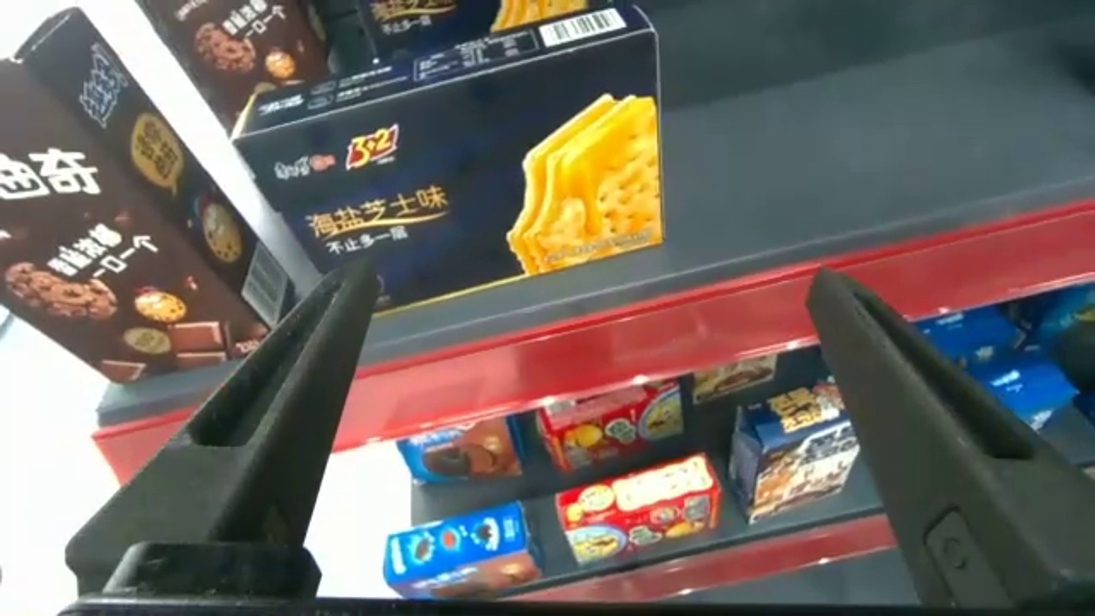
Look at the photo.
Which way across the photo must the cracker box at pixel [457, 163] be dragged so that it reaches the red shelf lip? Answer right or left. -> Right.
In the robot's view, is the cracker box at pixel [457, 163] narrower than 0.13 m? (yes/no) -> Yes.
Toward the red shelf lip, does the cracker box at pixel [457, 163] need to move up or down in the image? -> Down.
